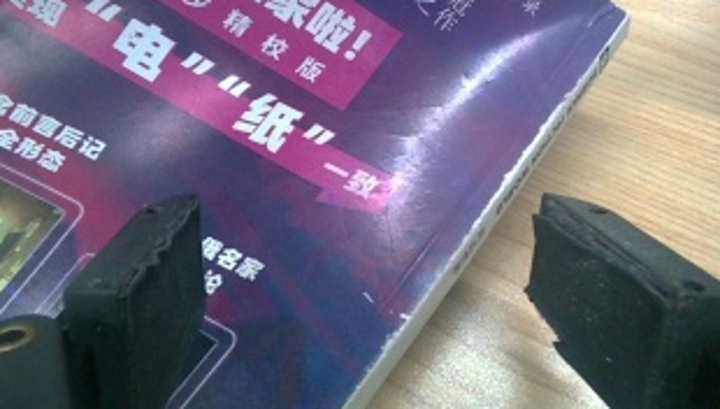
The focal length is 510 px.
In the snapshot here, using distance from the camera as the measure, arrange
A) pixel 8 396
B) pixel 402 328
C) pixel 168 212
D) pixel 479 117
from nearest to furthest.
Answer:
pixel 8 396 → pixel 168 212 → pixel 402 328 → pixel 479 117

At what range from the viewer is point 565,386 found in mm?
111

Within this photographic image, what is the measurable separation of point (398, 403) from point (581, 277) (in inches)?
2.14

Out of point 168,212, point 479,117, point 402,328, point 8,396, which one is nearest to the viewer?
point 8,396

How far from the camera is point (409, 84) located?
14.2cm

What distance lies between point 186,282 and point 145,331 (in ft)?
0.06

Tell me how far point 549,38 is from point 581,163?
3.8 centimetres

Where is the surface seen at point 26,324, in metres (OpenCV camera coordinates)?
(-0.043, 0.016, 0.063)

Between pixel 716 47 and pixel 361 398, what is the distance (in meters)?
0.15

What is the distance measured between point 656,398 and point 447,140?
71 millimetres

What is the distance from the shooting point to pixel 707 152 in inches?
5.52

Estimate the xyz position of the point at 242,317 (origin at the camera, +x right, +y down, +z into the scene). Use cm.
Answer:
(-2.5, 2.4, 10.7)

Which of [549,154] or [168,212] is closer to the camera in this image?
[168,212]

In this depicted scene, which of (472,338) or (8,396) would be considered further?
(472,338)

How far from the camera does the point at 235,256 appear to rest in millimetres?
121

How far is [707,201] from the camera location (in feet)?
0.43

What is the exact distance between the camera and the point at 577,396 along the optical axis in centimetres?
11.0

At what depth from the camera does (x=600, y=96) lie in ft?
0.51

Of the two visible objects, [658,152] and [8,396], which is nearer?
[8,396]

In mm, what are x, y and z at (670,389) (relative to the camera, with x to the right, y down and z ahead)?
(38, 23, 65)

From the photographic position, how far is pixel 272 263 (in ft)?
0.41

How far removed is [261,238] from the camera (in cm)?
12.7
